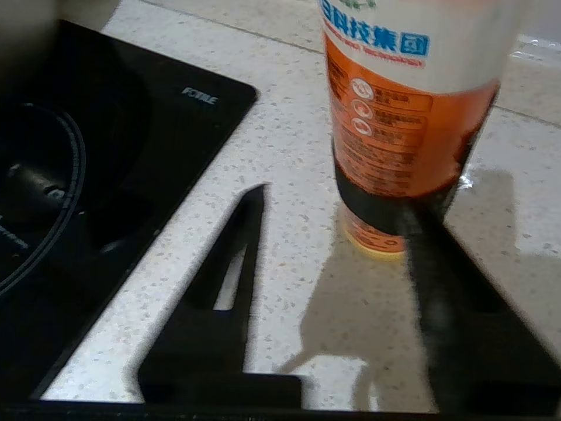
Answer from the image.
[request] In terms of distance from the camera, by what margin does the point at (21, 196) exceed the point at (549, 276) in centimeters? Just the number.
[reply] 6.9
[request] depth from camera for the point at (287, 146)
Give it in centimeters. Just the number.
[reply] 23.5
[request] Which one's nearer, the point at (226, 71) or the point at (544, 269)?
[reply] point at (544, 269)
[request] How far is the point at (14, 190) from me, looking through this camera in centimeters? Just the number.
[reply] 25.2
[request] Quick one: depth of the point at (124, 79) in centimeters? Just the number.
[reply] 28.7
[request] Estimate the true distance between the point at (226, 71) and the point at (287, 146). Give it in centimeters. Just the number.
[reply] 8.2
